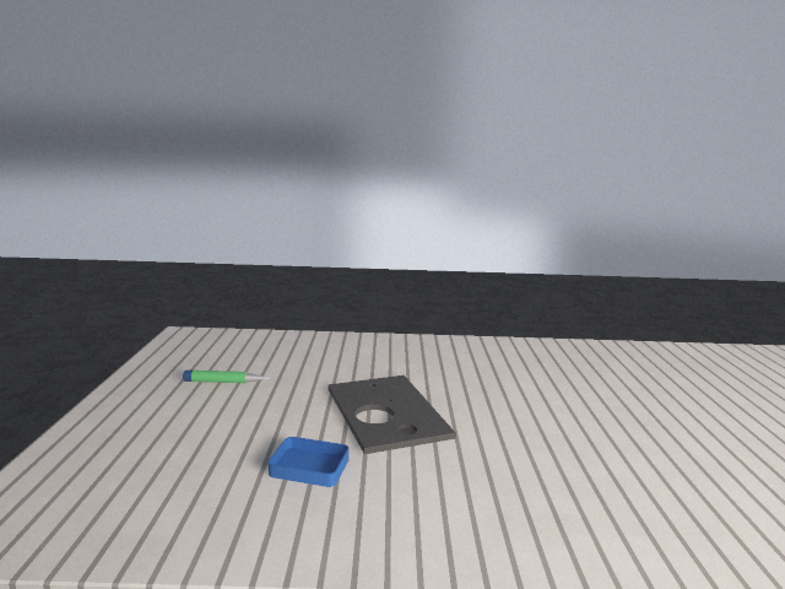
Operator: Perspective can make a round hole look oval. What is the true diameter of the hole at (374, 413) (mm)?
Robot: about 51 mm
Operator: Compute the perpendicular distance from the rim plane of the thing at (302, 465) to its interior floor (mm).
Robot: about 14 mm
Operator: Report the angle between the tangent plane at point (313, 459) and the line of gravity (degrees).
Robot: about 90°
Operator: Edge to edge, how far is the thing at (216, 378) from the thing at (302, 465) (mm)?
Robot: about 178 mm
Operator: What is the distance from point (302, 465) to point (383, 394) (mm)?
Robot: about 185 mm
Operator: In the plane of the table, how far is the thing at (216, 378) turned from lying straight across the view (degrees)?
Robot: about 0°
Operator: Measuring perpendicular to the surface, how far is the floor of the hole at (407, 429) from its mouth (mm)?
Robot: about 5 mm
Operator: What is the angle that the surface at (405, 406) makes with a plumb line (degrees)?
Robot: about 90°
